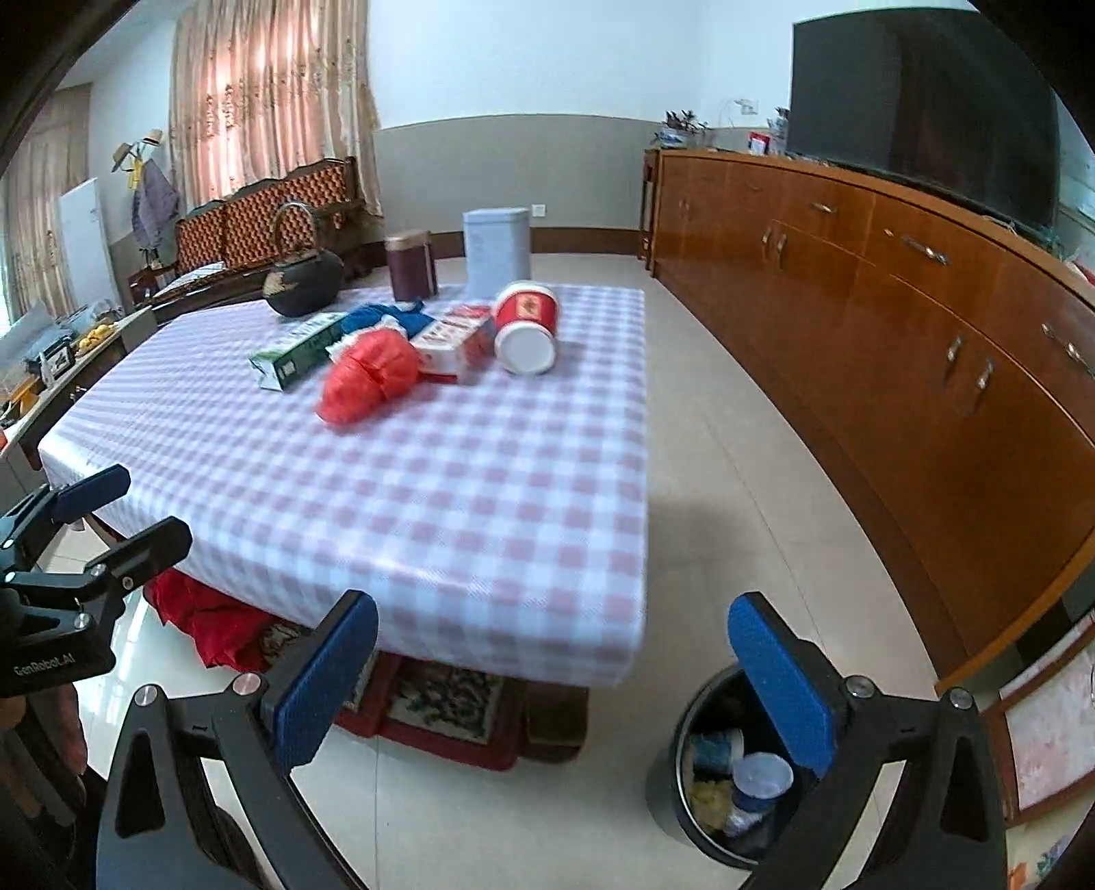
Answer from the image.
What's the depth of the red paper cup in this frame? In meters, please. No need to be exact.

Roughly 0.36m

Any idea how far the red plastic bag at pixel (378, 369) is from the red paper cup at pixel (526, 307)? In meters, please. No need to be exact.

Roughly 0.14m

Quick one: is the red paper cup under 0.1m wide?

Yes

Check which of the trash bin at pixel (727, 702) and the red plastic bag is farther from the camera.

The trash bin

